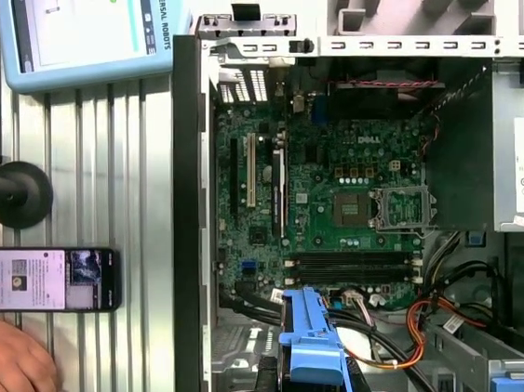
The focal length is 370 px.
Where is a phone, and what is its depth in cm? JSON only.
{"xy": [33, 279], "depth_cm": 44.3}
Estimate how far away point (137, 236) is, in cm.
45.4
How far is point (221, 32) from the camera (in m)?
0.323
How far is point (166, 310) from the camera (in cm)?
45.4
